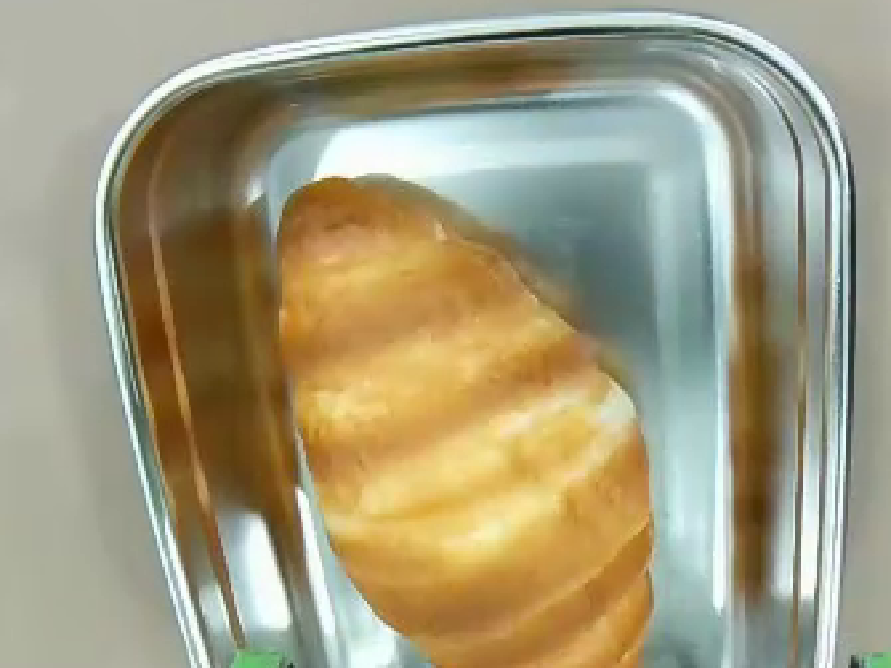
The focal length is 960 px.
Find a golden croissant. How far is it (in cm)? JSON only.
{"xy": [472, 440], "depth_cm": 17.8}
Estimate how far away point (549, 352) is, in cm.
18.7
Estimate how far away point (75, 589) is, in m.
0.241
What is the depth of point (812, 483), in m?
0.178
